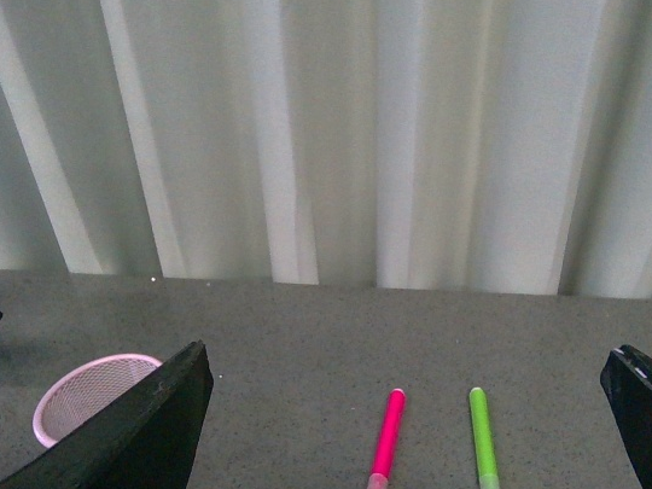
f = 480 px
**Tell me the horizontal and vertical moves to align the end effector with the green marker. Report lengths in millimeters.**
right by 101; down by 281

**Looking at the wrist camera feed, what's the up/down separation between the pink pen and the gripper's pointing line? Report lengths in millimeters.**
down by 280

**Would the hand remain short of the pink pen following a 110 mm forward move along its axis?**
yes

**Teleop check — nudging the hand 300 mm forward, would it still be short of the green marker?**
no

